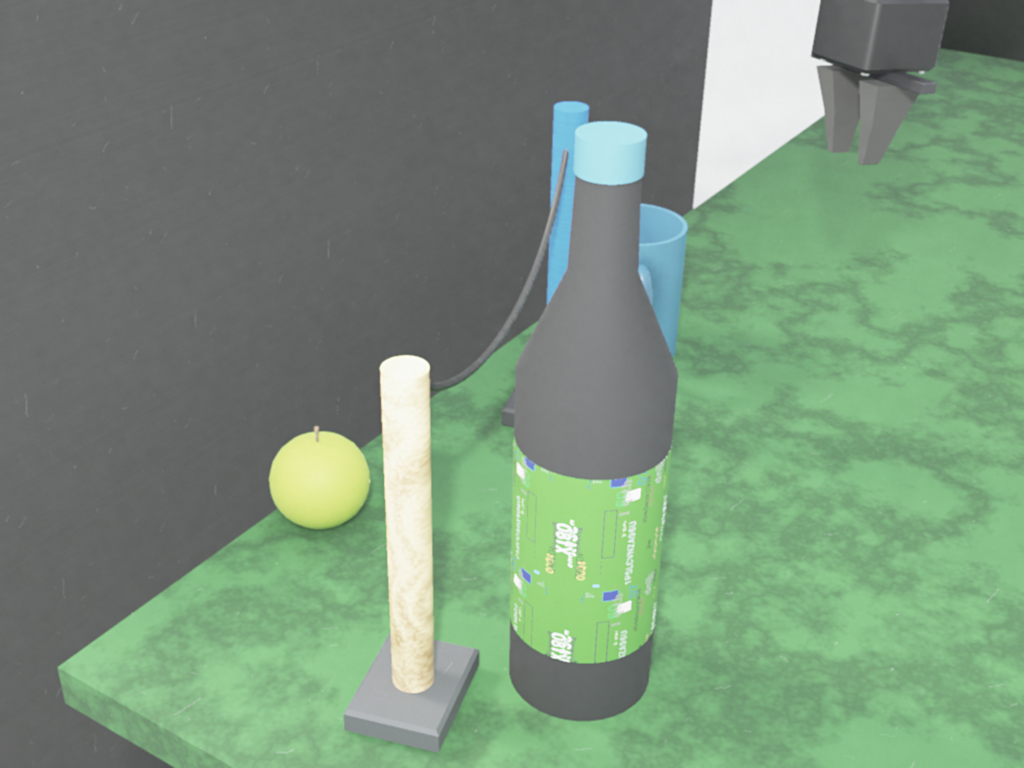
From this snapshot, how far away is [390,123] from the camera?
134.8cm

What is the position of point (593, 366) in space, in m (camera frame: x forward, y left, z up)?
(0.557, -0.036, 0.008)

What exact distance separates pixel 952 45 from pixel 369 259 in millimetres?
930

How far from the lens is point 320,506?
2.492 ft

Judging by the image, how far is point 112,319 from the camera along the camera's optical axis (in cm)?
109.1

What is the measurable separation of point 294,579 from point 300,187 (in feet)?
1.96

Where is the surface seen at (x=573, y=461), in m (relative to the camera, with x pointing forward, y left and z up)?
(0.574, -0.028, -0.035)

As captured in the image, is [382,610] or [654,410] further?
[382,610]

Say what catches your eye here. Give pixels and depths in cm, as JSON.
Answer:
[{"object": "bottle", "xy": [592, 455], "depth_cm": 57.0}]

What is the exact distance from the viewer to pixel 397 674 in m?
0.65

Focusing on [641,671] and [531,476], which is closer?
[531,476]

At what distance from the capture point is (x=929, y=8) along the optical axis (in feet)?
2.20

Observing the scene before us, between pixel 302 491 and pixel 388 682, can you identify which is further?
pixel 302 491

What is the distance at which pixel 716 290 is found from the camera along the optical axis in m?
1.10

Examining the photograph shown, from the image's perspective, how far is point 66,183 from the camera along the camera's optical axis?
1.01 m

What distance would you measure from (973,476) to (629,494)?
37.2 centimetres

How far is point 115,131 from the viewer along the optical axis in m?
1.03

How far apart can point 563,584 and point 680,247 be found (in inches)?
15.56
